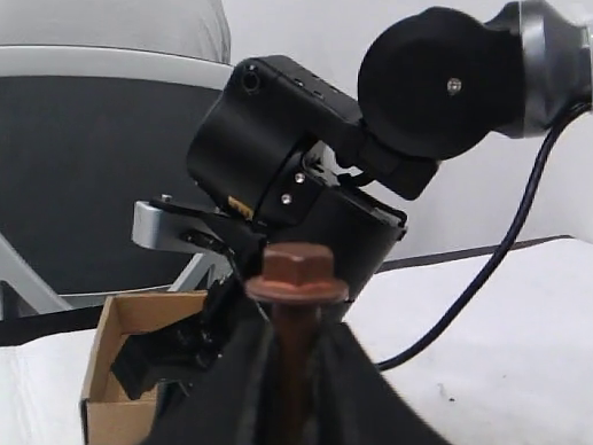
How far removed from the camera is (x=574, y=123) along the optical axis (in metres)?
0.875

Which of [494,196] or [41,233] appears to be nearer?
[41,233]

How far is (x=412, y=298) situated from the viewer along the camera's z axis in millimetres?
652

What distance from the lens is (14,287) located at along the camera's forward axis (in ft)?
2.514

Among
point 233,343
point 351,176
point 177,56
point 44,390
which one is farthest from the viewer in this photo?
point 177,56

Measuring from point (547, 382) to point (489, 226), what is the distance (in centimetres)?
58.5

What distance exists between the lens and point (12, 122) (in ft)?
2.136

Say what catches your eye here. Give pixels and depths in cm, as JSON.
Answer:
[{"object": "rusty bolt", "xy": [293, 272], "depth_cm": 11.4}, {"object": "cardboard box", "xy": [109, 419], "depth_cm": 38.5}]

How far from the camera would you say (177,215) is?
0.301 metres

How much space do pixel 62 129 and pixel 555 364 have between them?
593mm

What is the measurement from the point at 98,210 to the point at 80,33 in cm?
23.8

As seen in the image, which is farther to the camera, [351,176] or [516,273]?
[516,273]

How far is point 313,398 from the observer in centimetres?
11.6

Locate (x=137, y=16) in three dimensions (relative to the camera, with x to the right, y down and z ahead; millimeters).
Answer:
(-223, -289, 789)

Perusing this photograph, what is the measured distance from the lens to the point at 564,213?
0.918 m

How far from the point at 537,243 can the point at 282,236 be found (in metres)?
0.694

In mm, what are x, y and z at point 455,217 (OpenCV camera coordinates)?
(318, -11, 1137)

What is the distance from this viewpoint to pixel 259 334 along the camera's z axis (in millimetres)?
106
